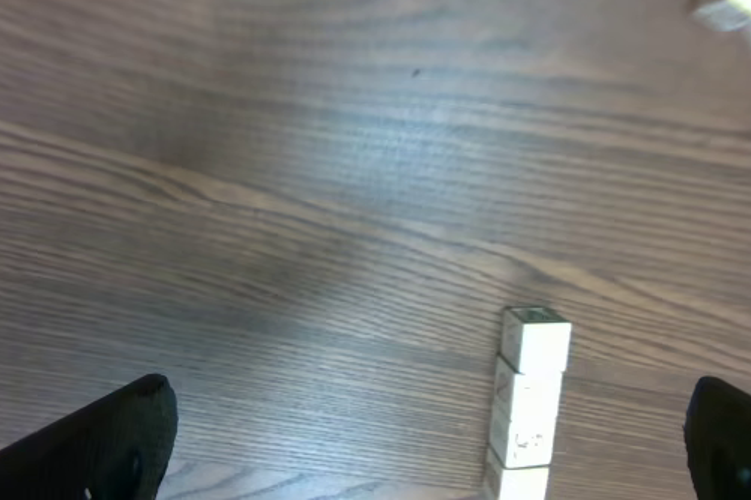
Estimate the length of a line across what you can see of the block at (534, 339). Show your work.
True size ≈ 3.9 cm
Opposite edges: (502, 338), (570, 341)
Size in pixels = √((570 - 502)² + (341 - 338)²) = 68 px
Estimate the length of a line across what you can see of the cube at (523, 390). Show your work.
True size ≈ 3.8 cm
Opposite edges: (495, 387), (559, 395)
Size in pixels = √((559 - 495)² + (395 - 387)²) = 64 px
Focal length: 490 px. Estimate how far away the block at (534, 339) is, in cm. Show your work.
Distance = focal length · true size / size in pixels = 490 · 3.9 / 68 = 28.1 cm
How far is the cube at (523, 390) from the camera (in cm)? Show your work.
Distance = focal length · true size / size in pixels = 490 · 3.8 / 64 = 29.1 cm
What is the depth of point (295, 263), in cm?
26.9
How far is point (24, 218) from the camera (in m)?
0.234
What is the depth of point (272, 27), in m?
0.247
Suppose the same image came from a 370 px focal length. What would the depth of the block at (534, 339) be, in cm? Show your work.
Distance = focal length · true size / size in pixels = 370 · 3.9 / 68 = 21.2 cm
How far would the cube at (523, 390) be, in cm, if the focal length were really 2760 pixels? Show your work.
Distance = focal length · true size / size in pixels = 2760 · 3.8 / 64 = 163.9 cm
